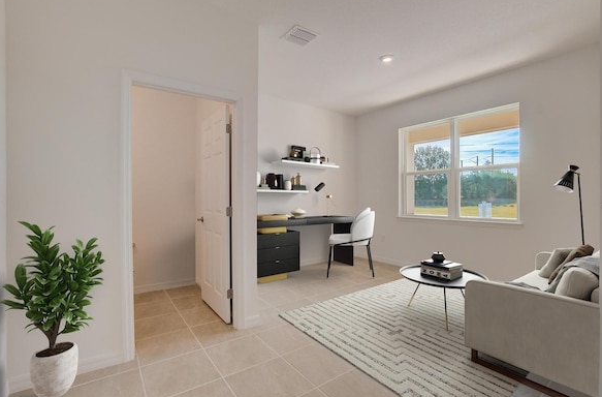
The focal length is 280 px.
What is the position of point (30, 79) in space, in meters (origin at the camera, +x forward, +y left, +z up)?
(1.77, 1.62, 0.71)

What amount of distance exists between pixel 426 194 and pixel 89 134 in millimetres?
4317

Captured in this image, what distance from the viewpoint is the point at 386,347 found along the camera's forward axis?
2078 mm

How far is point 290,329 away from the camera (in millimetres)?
2435

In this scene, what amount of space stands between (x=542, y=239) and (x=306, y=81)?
3.52 metres

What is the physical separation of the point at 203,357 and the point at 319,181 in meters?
3.51

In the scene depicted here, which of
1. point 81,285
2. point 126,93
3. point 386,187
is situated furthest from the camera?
point 386,187

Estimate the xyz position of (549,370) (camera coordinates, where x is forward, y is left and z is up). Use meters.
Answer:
(1.51, -1.39, -0.96)

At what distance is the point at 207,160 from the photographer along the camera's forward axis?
10.1 feet

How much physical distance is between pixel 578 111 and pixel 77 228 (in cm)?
469

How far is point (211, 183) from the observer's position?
2.93m

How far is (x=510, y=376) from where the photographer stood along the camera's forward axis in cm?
170

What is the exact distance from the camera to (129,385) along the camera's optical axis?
1735mm

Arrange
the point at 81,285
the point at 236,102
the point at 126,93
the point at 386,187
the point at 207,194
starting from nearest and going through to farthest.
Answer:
the point at 81,285, the point at 126,93, the point at 236,102, the point at 207,194, the point at 386,187

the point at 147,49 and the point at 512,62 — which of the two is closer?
the point at 147,49

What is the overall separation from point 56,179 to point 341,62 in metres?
2.89

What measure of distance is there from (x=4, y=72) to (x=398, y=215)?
15.3 ft

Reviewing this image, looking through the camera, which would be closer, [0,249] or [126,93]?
[0,249]

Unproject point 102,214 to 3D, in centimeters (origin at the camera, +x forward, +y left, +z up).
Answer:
(195, 133, -11)

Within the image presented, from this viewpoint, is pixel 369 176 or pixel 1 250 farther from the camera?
pixel 369 176

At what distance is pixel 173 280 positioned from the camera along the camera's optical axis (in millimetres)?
3667

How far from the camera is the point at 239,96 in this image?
2.46m

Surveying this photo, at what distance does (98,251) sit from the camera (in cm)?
177
